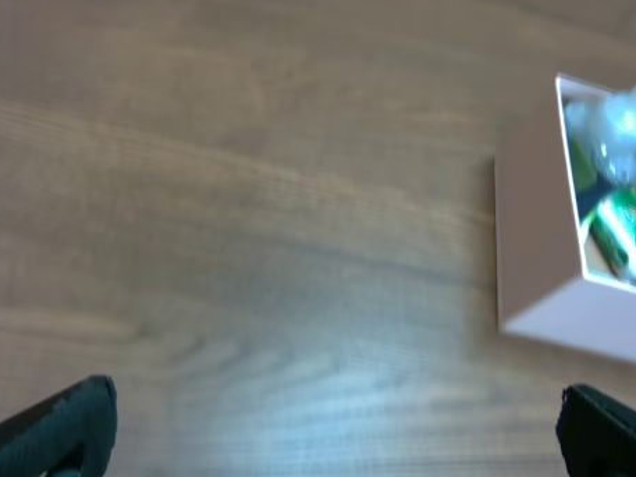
> which is nearer, the spot at pixel 363,324 or the spot at pixel 594,302
a) the spot at pixel 363,324 b) the spot at pixel 594,302
b
> What distance is the spot at pixel 343,118 from the camera at?
a) 202.3 centimetres b) 43.2 centimetres c) 93.4 centimetres d) 19.9 centimetres
b
> Is the spot at pixel 59,412 more than 12 centimetres from where the picture was taken?
a) No b) Yes
a
> Between the spot at pixel 561,153 and the spot at pixel 343,118, how far is it?
a) 56.1 centimetres b) 19.8 centimetres c) 33.3 centimetres d) 94.5 centimetres
b
> distance from camera to the spot at pixel 74,117?
a) 38.0 centimetres b) 55.1 centimetres
a
